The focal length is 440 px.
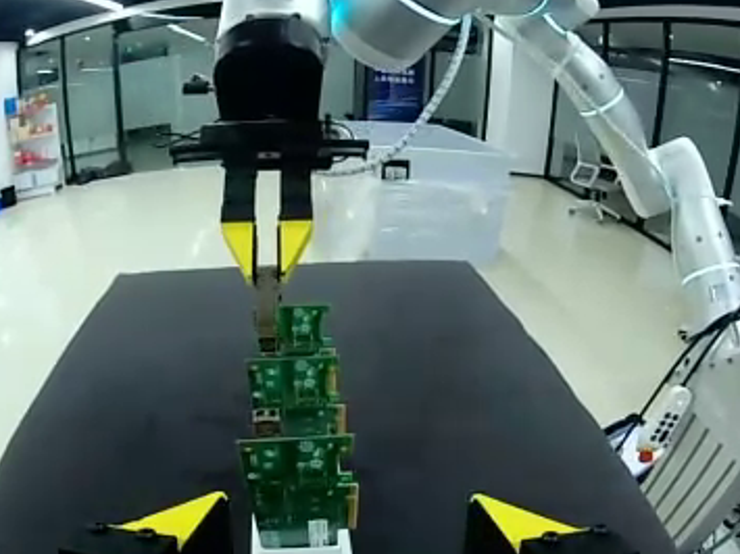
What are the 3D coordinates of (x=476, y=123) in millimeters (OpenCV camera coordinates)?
(1374, -2031, 5397)

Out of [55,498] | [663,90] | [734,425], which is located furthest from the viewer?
[663,90]

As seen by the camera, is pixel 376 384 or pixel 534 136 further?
pixel 534 136

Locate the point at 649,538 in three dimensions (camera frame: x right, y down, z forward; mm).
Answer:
(269, 234, 296)

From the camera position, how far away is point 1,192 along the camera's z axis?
4285 millimetres

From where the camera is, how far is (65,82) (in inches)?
176.50

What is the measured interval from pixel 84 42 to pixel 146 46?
38.32 inches

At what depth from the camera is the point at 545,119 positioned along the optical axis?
16.836 ft

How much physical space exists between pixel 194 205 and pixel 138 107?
7.520 ft

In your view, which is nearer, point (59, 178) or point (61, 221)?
point (61, 221)

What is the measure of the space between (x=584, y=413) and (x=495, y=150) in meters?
2.401

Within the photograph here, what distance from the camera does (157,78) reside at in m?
4.820

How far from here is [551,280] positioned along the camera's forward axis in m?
2.872

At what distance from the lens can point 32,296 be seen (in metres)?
2.278

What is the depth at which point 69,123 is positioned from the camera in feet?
15.409

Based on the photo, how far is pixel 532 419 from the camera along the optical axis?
45.6 cm

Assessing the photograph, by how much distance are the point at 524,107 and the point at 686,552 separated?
5.349 m

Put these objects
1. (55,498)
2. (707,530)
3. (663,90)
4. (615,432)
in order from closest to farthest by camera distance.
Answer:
(55,498) < (707,530) < (615,432) < (663,90)

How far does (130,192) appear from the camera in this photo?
4.422 metres

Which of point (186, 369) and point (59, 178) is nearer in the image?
point (186, 369)

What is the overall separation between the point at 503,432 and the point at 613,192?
5239 mm

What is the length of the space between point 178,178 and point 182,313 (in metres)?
4.947

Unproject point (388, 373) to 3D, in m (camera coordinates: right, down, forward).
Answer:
(0.023, 0.118, 0.528)
